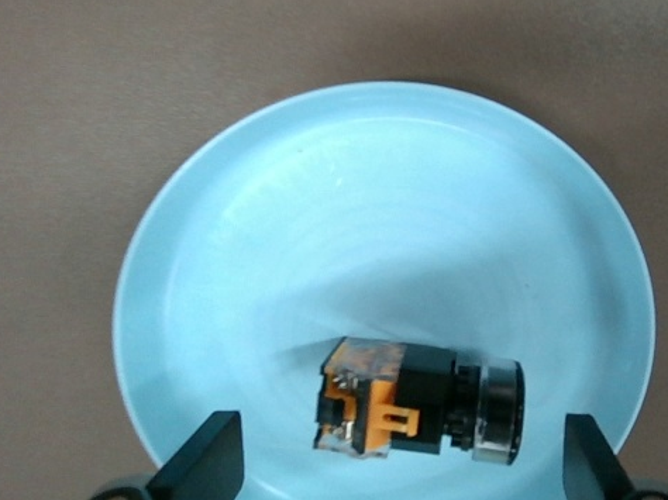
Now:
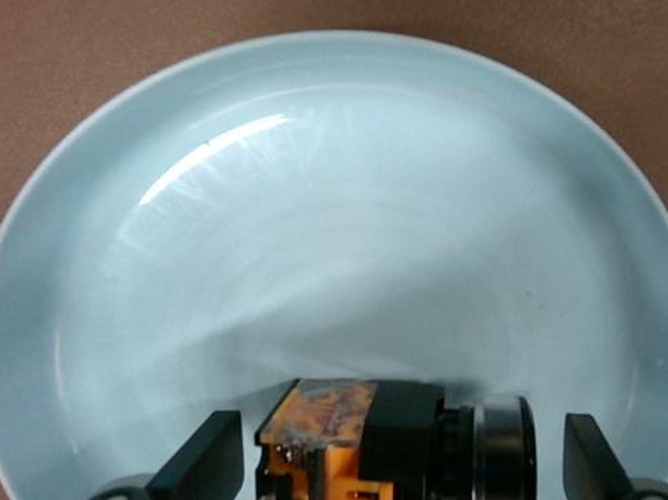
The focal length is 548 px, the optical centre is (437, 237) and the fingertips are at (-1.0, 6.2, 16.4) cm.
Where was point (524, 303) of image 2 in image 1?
[523, 292]
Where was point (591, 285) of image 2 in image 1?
[575, 283]
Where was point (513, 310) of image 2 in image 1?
[514, 296]
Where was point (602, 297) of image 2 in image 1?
[582, 294]
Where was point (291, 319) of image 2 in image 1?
[345, 288]
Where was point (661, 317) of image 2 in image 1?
[626, 313]
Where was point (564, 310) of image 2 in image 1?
[553, 300]
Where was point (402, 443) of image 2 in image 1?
[427, 383]
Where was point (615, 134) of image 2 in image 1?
[601, 171]
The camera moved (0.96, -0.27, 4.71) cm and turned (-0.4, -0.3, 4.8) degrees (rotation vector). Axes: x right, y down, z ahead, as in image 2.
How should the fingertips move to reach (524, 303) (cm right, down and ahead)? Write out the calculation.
In image 1: (523, 292)
Lens distortion: small
Corrected for the turn = (523, 292) rotated by (0.4, 0.3, -4.8) degrees = (530, 281)
Parallax in y = 281 − 303 = -22 px
Pixels from centre = 281 − 237 = 44 px
Depth = (focal length × move down − pixels from centre × move ahead) ÷ parallax = (548 × (-0.27) − 44 × 4.71) ÷ (-22) = (-147.96 − 207.24) ÷ (-22) = -355.2 ÷ (-22) = 16.1 cm
Right of the camera = (x − centre x) × depth ÷ focal length = (524 − 437) × 16.1 ÷ 548 = 2.6 cm
Down from the camera = (y − centre y) × depth ÷ focal length = (303 − 237) × 16.1 ÷ 548 = 1.9 cm
From the fingertips = (right, down, depth) − fingertips = (2.6, 1.9, 16.1) − (-1.0, 6.2, 16.4) = (3.6, -4.3, -0.3) cm
If I closed now, would that point be between the fingertips? no
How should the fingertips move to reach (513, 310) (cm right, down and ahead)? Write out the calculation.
In image 1: (514, 296)
Lens distortion: small
Corrected for the turn = (514, 296) rotated by (0.4, 0.3, -4.8) degrees = (521, 285)
Parallax in y = 285 − 310 = -25 px
Pixels from centre = 285 − 237 = 48 px
Depth = (focal length × move down − pixels from centre × move ahead) ÷ parallax = (548 × (-0.27) − 48 × 4.71) ÷ (-25) = (-147.96 − 226.08) ÷ (-25) = -374.04 ÷ (-25) = 15.0 cm
Right of the camera = (x − centre x) × depth ÷ focal length = (513 − 437) × 15.0 ÷ 548 = 2.1 cm
Down from the camera = (y − centre y) × depth ÷ focal length = (310 − 237) × 15.0 ÷ 548 = 2.0 cm
From the fingertips = (right, down, depth) − fingertips = (2.1, 2.0, 15.0) − (-1.0, 6.2, 16.4) = (3.1, -4.2, -1.4) cm
If I closed now, would that point be between the fingertips? no
